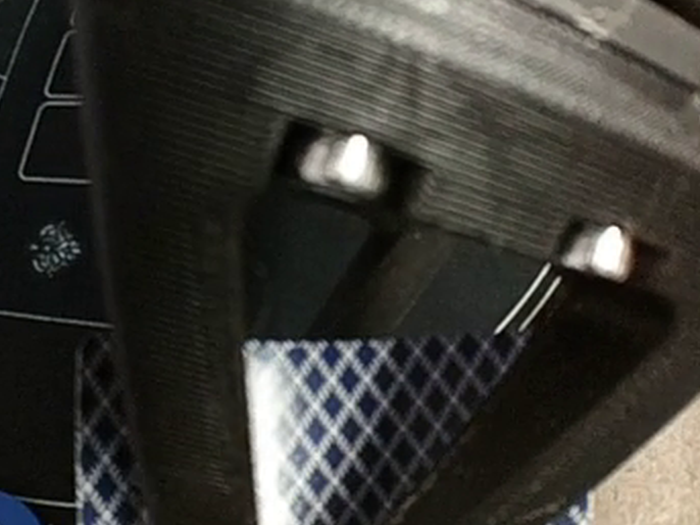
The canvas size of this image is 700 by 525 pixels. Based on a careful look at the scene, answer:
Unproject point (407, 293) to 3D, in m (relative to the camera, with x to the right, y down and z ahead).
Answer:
(0.011, 0.006, 0.127)

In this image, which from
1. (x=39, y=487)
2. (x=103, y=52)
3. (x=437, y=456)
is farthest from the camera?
(x=39, y=487)

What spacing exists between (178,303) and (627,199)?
0.110ft

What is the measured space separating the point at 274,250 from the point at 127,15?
0.177 m

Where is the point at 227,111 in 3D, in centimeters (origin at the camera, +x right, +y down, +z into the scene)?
(-0.8, -0.9, 4.1)

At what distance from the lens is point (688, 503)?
0.186m

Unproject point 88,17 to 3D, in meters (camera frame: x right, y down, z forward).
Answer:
(-0.016, -0.015, 0.038)

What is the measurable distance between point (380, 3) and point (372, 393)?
4.8 centimetres

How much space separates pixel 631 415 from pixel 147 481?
0.043m

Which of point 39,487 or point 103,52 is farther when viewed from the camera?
point 39,487

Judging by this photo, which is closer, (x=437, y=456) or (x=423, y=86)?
(x=423, y=86)

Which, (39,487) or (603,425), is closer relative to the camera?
(603,425)

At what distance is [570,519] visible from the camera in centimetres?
7.3

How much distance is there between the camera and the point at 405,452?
0.076 meters

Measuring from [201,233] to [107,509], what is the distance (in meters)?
0.043

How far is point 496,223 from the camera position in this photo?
48 millimetres

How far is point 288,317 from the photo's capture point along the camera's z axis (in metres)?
0.206

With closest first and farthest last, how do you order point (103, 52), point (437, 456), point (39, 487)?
point (103, 52) → point (437, 456) → point (39, 487)

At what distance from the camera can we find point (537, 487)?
0.061 m

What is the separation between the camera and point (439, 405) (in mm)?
77

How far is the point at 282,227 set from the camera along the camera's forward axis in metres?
0.217

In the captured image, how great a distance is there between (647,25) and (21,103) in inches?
9.69

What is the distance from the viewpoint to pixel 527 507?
0.062m
